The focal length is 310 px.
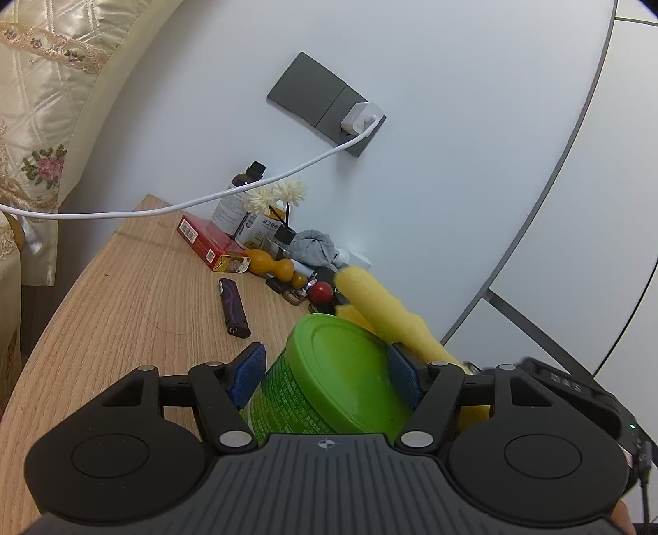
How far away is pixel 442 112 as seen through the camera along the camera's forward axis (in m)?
0.465

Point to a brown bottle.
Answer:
(238,198)

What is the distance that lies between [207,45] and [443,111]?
403mm

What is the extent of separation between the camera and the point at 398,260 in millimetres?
583

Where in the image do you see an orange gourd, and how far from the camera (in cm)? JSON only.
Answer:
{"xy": [271, 267], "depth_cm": 37.5}

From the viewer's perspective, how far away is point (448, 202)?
22.00 inches

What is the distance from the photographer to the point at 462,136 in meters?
0.499

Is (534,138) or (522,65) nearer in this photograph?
(522,65)

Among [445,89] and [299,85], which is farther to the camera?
[445,89]

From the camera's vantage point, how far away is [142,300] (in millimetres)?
199

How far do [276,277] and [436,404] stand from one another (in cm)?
32.4

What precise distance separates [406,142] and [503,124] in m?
0.260

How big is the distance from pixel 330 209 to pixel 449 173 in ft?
0.805

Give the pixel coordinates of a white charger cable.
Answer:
[205,197]

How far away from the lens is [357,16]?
0.344 m

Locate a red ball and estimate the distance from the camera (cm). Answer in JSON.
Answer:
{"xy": [320, 291], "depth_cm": 39.8}

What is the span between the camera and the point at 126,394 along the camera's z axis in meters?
0.074

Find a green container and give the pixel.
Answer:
[341, 370]

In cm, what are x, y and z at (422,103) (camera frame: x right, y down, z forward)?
(16.4, -29.5, 44.8)

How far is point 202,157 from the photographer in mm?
388

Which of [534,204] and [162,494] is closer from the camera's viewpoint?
[162,494]

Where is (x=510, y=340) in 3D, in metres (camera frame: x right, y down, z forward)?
(0.417, 0.144, 0.599)

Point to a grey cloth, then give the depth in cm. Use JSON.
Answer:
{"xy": [314, 247], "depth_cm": 43.9}
